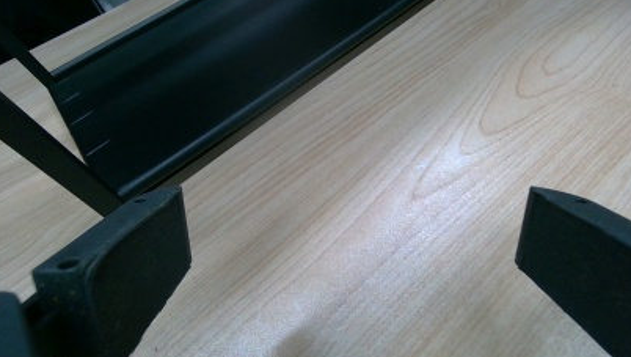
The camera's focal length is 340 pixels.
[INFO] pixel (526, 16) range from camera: 21.5 centimeters.
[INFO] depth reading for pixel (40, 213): 19.3 centimeters.
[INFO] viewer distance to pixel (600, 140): 14.3 centimeters.
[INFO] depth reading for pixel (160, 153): 18.5 centimeters.
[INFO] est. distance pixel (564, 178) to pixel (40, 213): 26.4 centimeters.
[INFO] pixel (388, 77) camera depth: 20.5 centimeters.
